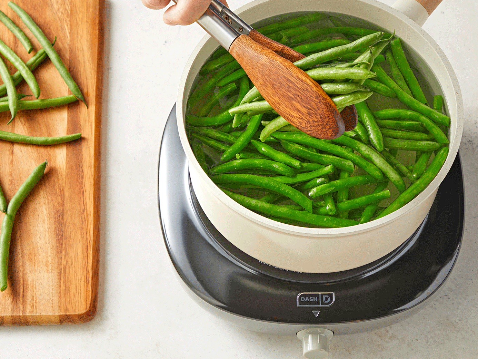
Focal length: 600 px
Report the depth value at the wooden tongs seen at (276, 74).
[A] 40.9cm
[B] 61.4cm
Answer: [A]
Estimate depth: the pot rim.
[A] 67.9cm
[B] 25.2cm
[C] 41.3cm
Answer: [C]
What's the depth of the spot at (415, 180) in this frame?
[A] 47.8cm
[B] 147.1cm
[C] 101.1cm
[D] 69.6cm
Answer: [A]
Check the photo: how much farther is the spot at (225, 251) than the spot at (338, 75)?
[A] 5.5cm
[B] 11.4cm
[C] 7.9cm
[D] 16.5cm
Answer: [B]
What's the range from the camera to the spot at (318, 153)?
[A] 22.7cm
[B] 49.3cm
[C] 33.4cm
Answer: [B]
